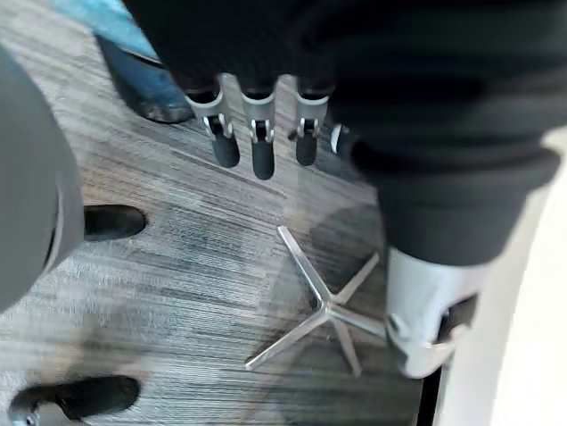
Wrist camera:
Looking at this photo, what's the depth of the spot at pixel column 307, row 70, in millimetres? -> The depth is 67 mm.
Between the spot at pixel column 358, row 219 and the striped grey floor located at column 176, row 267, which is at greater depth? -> The spot at pixel column 358, row 219 is more distant.
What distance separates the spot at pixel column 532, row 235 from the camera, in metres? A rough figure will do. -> It's about 0.13 m away.
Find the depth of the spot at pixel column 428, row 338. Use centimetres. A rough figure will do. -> Depth: 7 cm.
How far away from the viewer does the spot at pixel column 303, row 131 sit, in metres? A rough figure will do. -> 0.16 m.
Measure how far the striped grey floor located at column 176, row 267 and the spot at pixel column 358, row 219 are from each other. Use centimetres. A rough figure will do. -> ~49 cm
